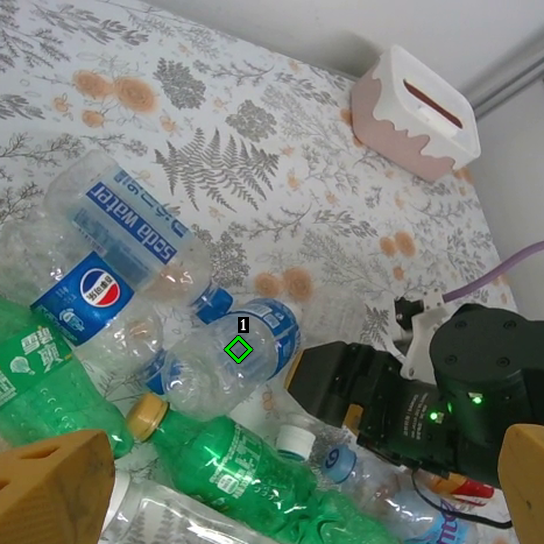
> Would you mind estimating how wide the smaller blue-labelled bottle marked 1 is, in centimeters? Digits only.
6.2
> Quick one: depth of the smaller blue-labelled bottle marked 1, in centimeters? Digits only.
34.9
